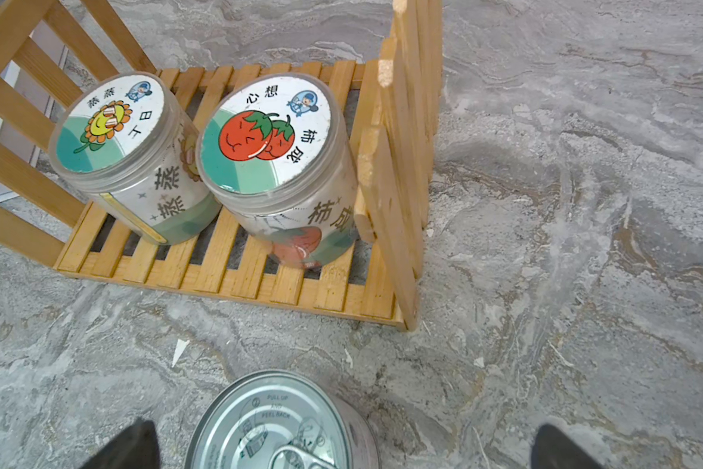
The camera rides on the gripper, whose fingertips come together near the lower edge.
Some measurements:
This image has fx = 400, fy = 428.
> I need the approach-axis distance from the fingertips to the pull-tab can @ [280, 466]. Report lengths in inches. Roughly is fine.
2 in
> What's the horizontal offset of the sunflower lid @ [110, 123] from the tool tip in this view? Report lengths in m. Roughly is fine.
Left by 0.15 m
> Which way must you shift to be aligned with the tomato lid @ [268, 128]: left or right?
Left
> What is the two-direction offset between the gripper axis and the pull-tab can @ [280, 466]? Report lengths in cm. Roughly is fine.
Left by 3 cm, down by 8 cm
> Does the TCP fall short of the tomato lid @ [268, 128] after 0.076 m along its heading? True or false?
True
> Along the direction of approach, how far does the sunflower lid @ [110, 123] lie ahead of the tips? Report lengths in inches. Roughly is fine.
7 in
